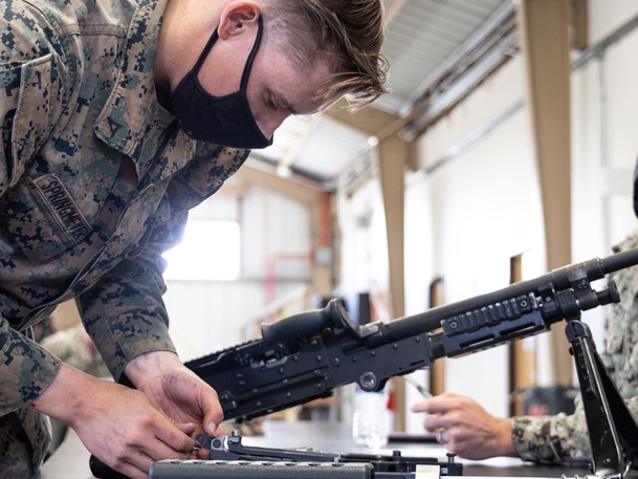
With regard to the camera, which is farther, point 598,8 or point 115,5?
point 598,8

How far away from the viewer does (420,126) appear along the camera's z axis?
8.80 metres

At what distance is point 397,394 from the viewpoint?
356 inches

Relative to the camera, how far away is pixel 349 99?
1334 millimetres

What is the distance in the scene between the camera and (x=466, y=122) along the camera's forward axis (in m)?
7.54

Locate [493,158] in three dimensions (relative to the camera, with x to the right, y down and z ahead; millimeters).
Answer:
(1259, -579, 6837)

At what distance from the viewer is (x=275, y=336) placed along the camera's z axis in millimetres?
1469

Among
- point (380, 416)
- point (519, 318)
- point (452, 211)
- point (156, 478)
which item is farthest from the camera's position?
point (452, 211)

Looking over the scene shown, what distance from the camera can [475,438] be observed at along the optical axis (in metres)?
1.62

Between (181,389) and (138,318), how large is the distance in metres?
0.14

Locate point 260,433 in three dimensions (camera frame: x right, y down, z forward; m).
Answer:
(-0.15, 0.49, 2.39)

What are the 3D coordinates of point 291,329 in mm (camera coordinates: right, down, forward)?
(-42, 139, 1456)

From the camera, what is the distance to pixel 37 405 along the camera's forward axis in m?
1.06

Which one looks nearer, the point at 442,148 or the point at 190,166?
the point at 190,166

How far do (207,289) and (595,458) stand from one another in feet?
40.6

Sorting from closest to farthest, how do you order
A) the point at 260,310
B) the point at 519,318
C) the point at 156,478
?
the point at 156,478, the point at 519,318, the point at 260,310

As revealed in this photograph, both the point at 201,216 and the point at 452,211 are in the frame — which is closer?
the point at 452,211

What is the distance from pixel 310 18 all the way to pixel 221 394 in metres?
0.66

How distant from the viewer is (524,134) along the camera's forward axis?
6110mm

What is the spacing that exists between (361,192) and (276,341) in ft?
32.5

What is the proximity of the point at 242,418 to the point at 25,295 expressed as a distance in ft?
1.55

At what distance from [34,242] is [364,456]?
496mm

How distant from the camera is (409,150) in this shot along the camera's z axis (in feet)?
30.6
